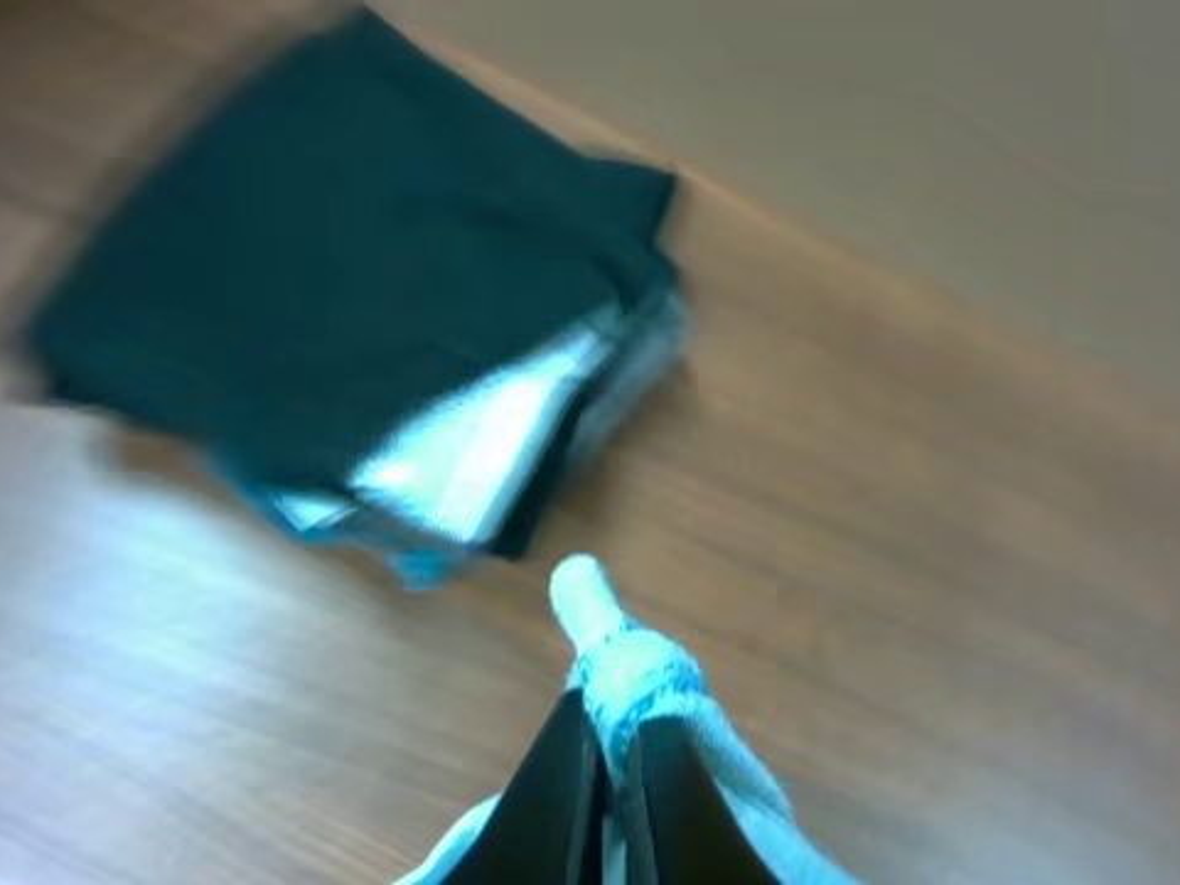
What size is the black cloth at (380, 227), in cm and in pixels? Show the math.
Actual size: about 26.7 cm
Edge pixels: (87, 405), (539, 131)
Size in the image = sqrt((539 - 87)^2 + (405 - 131)^2) = 529 px
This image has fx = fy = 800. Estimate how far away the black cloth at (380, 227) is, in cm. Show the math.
Distance from the camera = focal length * actual size / size in the image = 800 * 26.7 / 529 = 40.4 cm
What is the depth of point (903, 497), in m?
0.542
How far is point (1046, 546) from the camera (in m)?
0.557
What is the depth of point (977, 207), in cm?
54.8
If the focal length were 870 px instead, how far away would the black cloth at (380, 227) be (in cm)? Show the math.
Distance from the camera = focal length * actual size / size in the image = 870 * 26.7 / 529 = 43.9 cm
